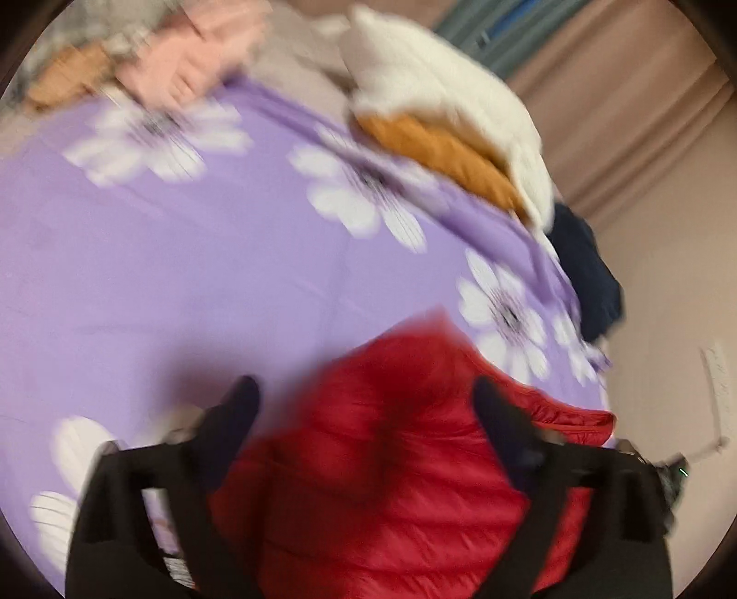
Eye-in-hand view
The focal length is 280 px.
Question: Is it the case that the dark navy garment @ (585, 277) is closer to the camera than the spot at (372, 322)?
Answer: nope

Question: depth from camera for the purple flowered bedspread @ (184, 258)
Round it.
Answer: approximately 22 cm

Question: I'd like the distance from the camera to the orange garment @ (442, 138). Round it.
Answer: approximately 39 cm

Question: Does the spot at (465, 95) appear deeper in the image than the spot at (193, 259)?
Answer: yep

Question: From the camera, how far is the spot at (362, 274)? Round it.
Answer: approximately 32 cm

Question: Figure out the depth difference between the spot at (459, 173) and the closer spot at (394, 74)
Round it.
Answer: approximately 9 cm

